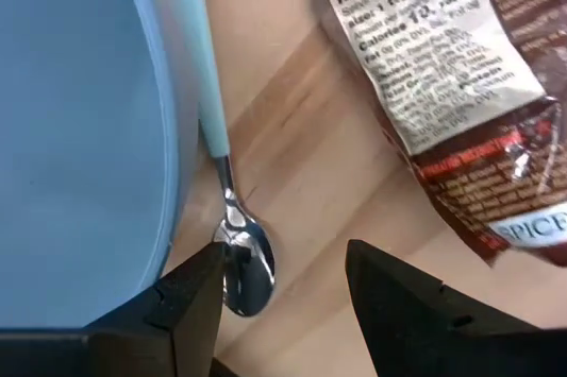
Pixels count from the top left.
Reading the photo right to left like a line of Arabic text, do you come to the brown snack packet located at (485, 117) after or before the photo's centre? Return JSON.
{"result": "before"}
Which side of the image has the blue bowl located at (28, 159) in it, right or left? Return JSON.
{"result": "left"}
